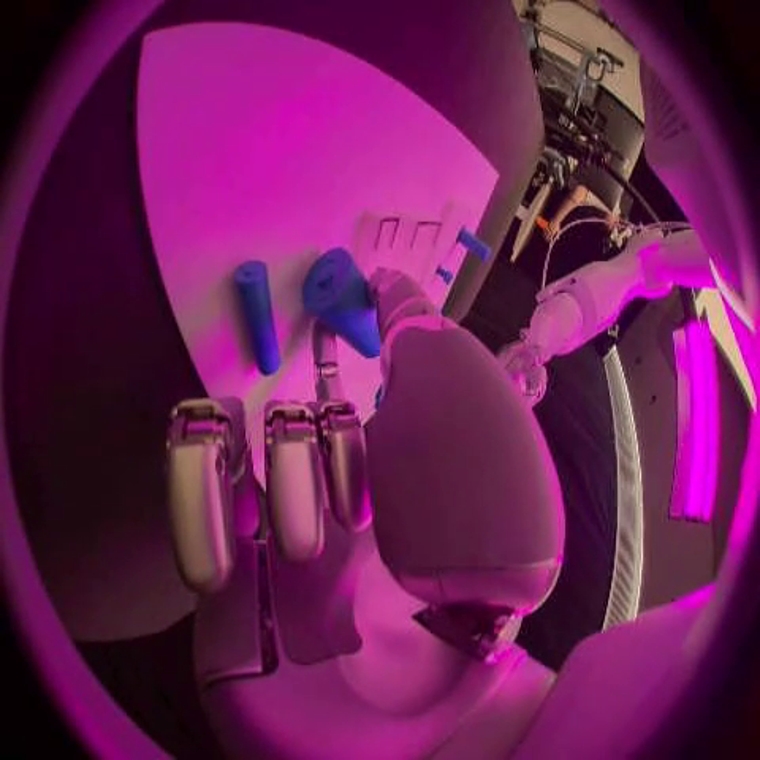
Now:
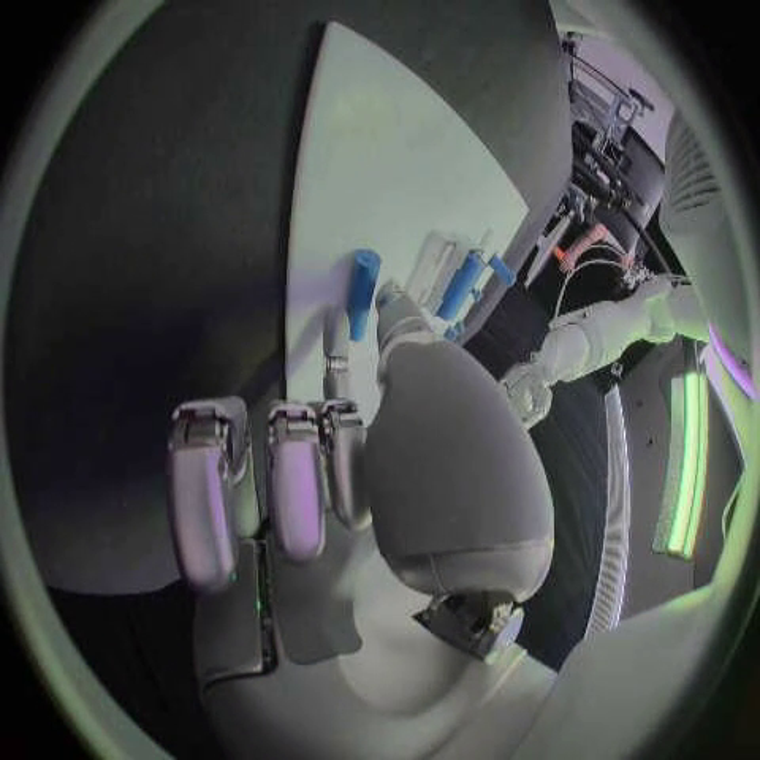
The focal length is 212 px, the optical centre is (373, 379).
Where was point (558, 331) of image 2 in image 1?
[547, 302]
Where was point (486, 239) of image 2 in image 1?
[447, 216]
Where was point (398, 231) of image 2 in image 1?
[313, 230]
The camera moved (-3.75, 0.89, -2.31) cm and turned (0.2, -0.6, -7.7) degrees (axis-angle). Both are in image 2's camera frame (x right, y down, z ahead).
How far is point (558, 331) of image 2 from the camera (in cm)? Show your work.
In image 1: (547, 302)
Lens distortion: too large to triangulate
Depth: about 34.3 cm
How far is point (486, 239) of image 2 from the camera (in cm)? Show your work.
In image 1: (447, 216)
Lens distortion: too large to triangulate
Depth: about 20.9 cm
